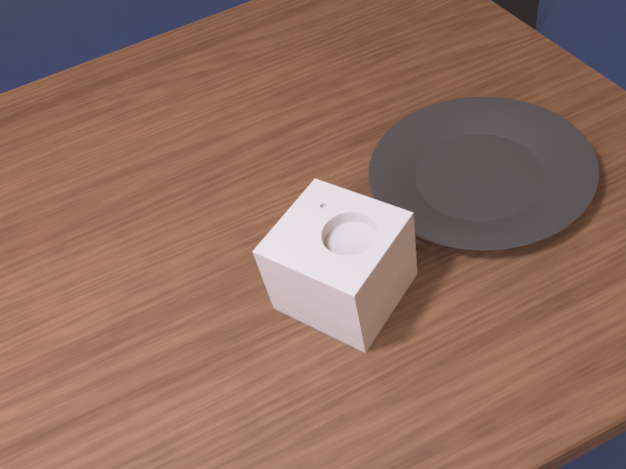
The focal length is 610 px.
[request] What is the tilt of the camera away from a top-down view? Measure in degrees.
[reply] 42
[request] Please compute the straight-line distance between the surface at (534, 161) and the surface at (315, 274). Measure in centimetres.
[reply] 27.6
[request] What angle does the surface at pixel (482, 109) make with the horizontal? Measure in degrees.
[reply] 16
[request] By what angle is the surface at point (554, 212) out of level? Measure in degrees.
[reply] 16
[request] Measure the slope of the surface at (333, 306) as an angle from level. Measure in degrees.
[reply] 90
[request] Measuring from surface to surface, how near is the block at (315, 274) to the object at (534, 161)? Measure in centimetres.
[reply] 2.5
